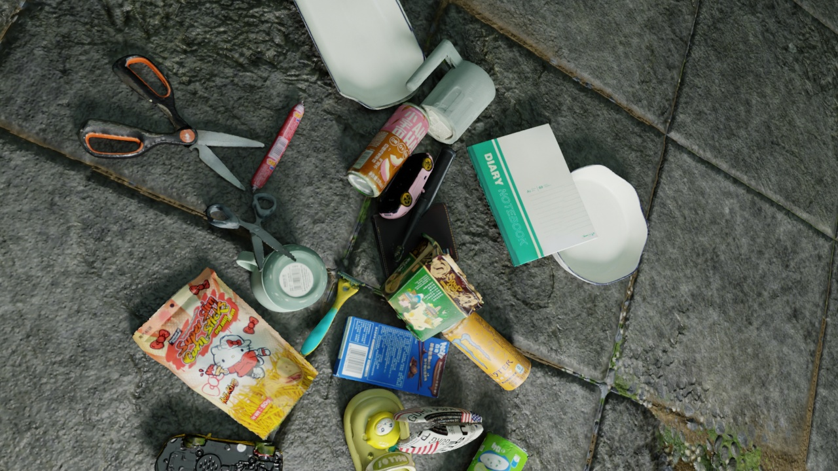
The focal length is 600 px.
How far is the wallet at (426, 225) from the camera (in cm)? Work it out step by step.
Edge pixels: (377, 246), (452, 230)
Physical span ~ 11.6 cm
Span in pixels = sqrt((452 - 377)**2 + (246 - 230)**2) = 77 px
Depth = focal length * physical span / span in pixels = 600 * 11.6 / 77 = 90.4 cm
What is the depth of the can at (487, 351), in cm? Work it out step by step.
Edge pixels: (457, 323), (524, 381)
Physical span ~ 13.3 cm
Span in pixels = sqrt((524 - 457)**2 + (381 - 323)**2) = 89 px
Depth = focal length * physical span / span in pixels = 600 * 13.3 / 89 = 89.7 cm
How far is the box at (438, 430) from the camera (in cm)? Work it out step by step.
Edge pixels: (400, 440), (483, 430)
Physical span ~ 11.5 cm
Span in pixels = sqrt((483 - 400)**2 + (440 - 430)**2) = 84 px
Depth = focal length * physical span / span in pixels = 600 * 11.5 / 84 = 82.1 cm
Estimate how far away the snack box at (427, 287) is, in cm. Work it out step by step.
Edge pixels: (407, 254), (459, 322)
Physical span ~ 12.0 cm
Span in pixels = sqrt((459 - 407)**2 + (322 - 254)**2) = 86 px
Depth = focal length * physical span / span in pixels = 600 * 12.0 / 86 = 83.7 cm
